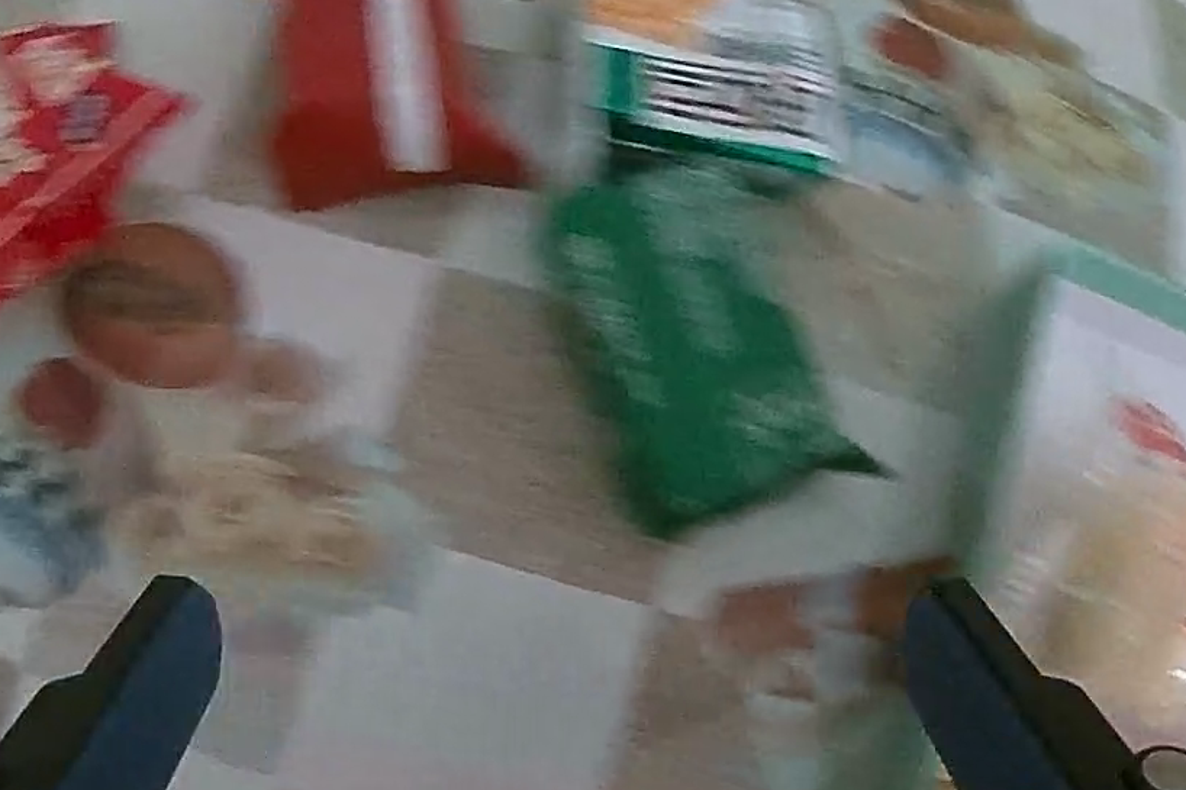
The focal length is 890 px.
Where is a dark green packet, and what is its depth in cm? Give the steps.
Position in the image: (715, 408)
Opposite edges: (643, 171), (762, 501)
Apparent span = √((762 - 643)² + (501 - 171)²) = 351 px
True span ≈ 7.3 cm
Distance = focal length × true span / apparent span = 890 × 7.3 / 351 = 18.5 cm
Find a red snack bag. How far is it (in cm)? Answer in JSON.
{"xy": [384, 113], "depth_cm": 18.9}
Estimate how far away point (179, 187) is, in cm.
20.8
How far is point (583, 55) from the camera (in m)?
0.193
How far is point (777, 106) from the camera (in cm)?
19.5
